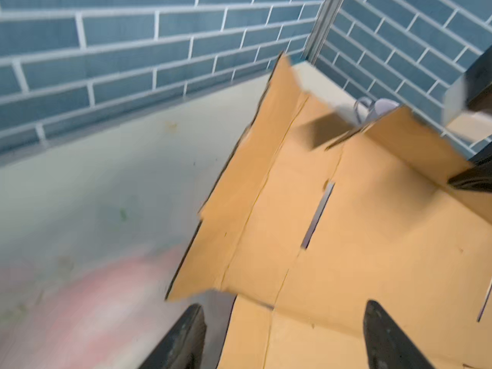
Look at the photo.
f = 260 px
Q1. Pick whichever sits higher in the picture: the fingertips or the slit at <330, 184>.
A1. The slit at <330, 184>

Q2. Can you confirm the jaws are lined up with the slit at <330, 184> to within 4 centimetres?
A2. No

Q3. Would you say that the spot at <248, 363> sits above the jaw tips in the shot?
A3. No

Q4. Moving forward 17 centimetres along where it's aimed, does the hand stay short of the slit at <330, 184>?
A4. No

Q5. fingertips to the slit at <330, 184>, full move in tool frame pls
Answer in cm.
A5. right 4.6, then down 3.1, then forward 13.5

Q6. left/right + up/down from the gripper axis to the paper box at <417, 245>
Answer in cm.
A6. right 14.6, then down 10.5

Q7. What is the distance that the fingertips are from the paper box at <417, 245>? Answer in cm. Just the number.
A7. 23.0

